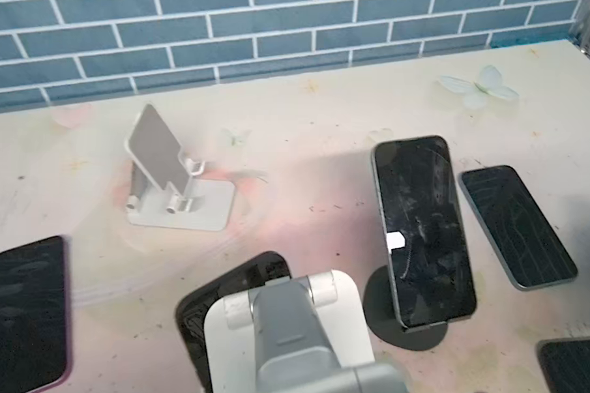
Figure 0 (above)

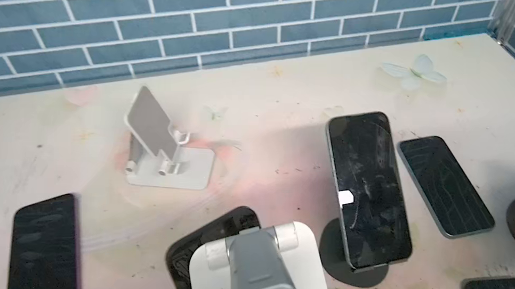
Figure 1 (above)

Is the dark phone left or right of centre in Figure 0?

right

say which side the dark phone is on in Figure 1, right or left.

right

